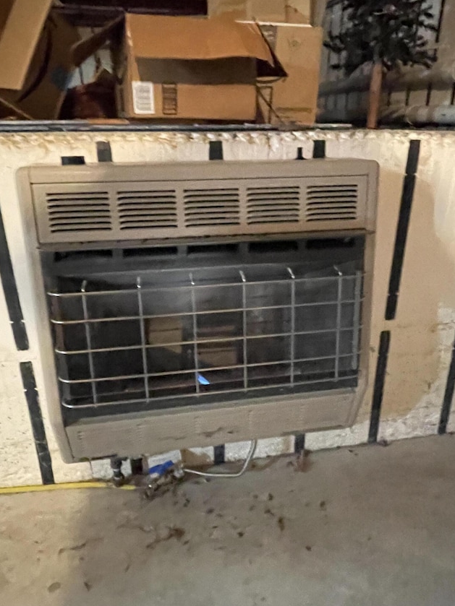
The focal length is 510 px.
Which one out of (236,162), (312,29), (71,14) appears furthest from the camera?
(71,14)

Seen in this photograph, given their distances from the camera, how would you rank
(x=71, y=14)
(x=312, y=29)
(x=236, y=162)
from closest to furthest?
(x=236, y=162) < (x=312, y=29) < (x=71, y=14)

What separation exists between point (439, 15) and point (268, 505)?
5.68 ft

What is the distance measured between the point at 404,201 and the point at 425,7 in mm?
913

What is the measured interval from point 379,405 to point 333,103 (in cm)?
134

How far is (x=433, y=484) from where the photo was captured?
145 cm

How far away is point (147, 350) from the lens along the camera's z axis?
121 centimetres

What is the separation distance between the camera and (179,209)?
3.50 feet

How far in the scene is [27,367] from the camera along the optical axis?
130 cm

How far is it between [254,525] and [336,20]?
6.18ft

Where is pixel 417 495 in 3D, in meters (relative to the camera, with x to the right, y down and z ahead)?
(0.53, 0.54, 1.41)

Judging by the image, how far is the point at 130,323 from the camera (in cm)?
120

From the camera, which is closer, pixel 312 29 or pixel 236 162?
pixel 236 162

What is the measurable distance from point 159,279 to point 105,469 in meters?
0.66

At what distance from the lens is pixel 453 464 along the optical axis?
5.03ft

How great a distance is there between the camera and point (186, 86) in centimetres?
119

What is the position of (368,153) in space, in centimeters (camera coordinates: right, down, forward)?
(36, -38, 128)

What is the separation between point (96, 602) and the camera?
112 centimetres

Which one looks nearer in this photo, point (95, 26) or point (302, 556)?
point (302, 556)

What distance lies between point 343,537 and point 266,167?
928 mm

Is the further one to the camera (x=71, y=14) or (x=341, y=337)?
(x=71, y=14)

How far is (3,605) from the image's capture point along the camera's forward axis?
1114mm

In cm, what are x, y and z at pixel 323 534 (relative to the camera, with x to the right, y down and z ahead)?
(24, 59, 129)
